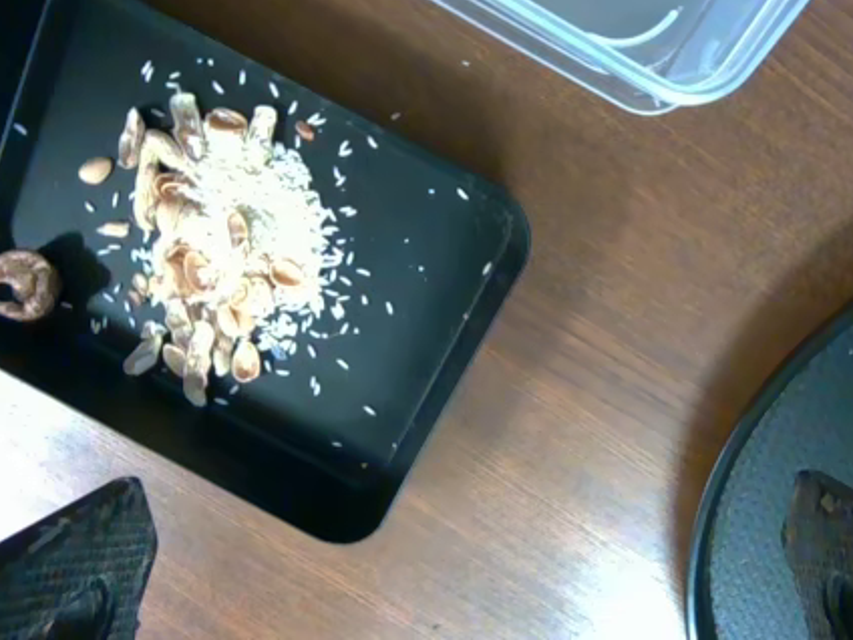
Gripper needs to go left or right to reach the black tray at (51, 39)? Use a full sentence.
In this image, the black tray at (51, 39) sits on the gripper's left.

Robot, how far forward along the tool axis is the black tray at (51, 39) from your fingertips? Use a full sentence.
The approach depth from the fingertips to the black tray at (51, 39) is about 256 millimeters.

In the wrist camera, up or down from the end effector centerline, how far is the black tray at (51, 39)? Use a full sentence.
The TCP, moving up or down in the tool frame to center on the black tray at (51, 39), needs to go 40 millimeters up.

